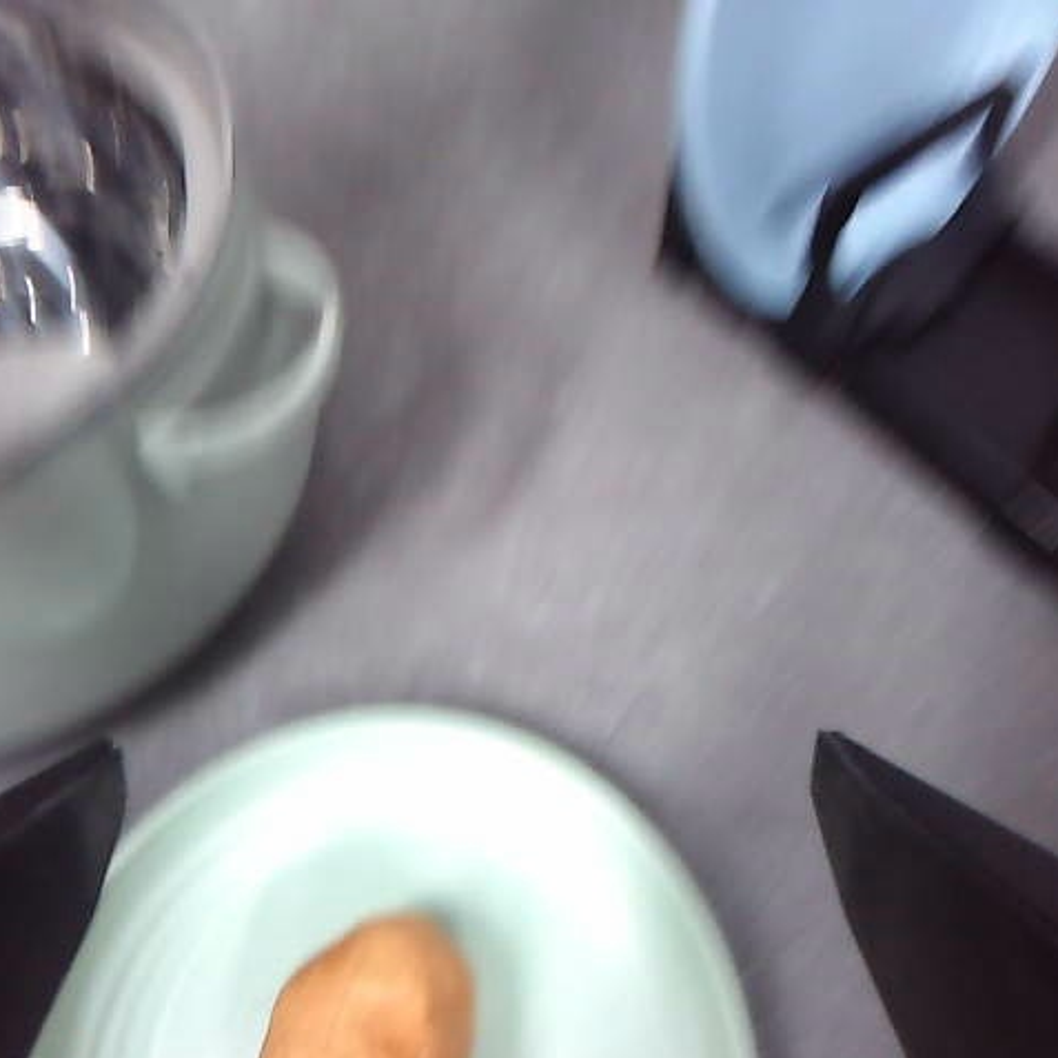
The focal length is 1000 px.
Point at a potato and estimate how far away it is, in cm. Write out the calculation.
Position in the image: (380, 994)
Edges: (282, 989), (473, 989)
Span in pixels = 473 - 282 = 191 px
True span ≈ 5.0 cm
Depth = focal length * true span / span in pixels = 1000 * 5.0 / 191 = 26.2 cm
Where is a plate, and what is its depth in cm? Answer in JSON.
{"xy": [407, 821], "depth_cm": 32.0}
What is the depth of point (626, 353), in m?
0.420
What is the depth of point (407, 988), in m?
0.254
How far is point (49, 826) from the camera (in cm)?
10.0
